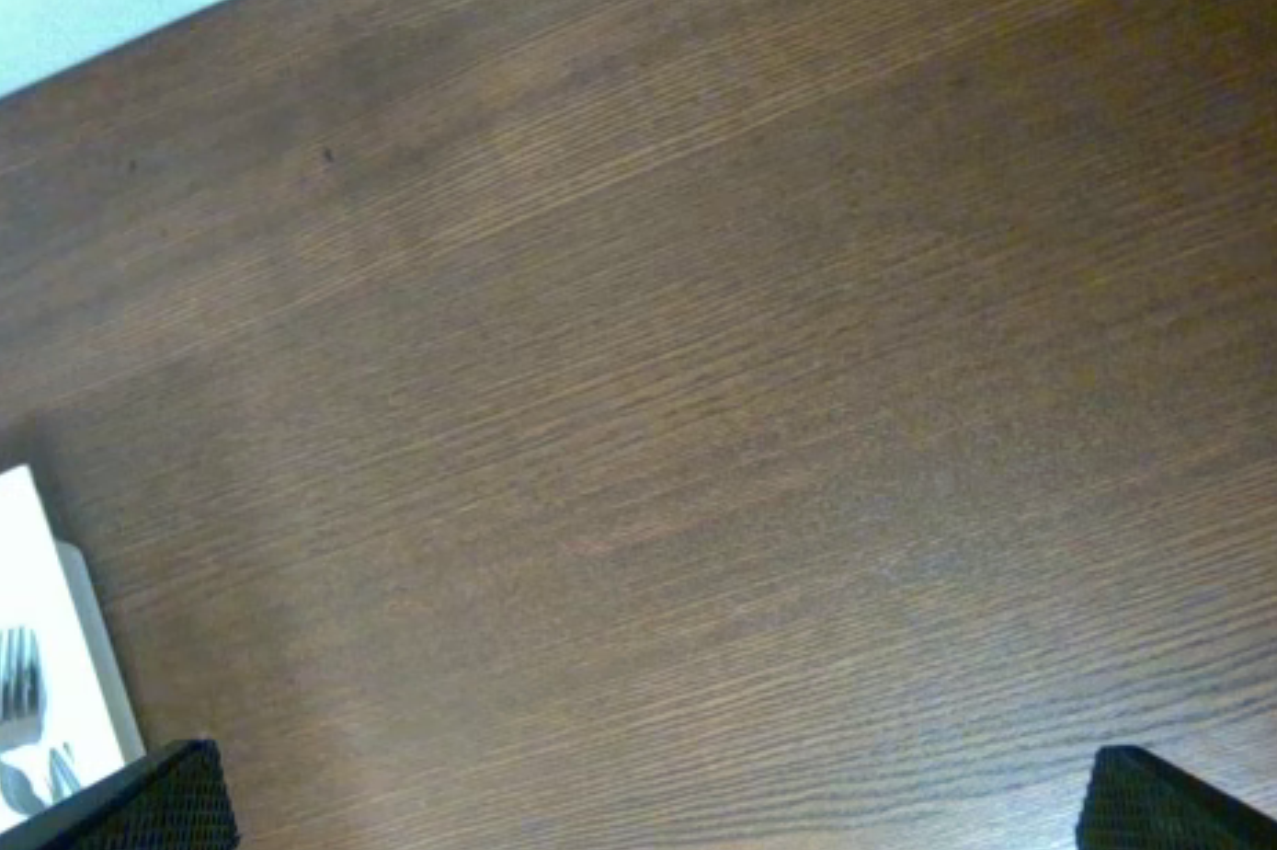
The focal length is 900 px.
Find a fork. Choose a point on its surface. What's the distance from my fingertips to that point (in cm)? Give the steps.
Where the fingertips would meet: pixel (643, 789), depth ~ 9.5 cm
Fork: pixel (20, 685), depth ~ 36.0 cm
Ahead = object depth - fingertip depth = 36.0 - 9.5 = 26.5 cm
Right of the fingertips ~ -25.4 cm
Down from the fingertips ~ 5.7 cm
Straight-line distance = sqrt(ahead**2 + right**2 + down**2) = sqrt(26.5**2 + (-25.4)**2 + 5.7**2) = 37.1 cm
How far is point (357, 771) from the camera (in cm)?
36.3
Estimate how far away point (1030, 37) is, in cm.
34.8
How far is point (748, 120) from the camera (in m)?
0.361
